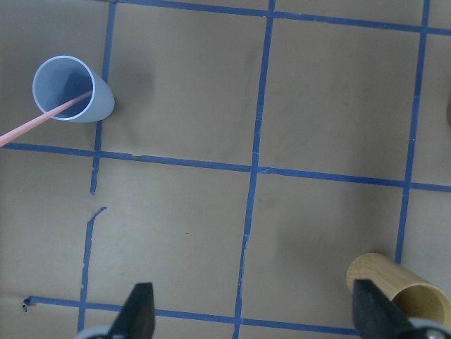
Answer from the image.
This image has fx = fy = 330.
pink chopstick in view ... Yes
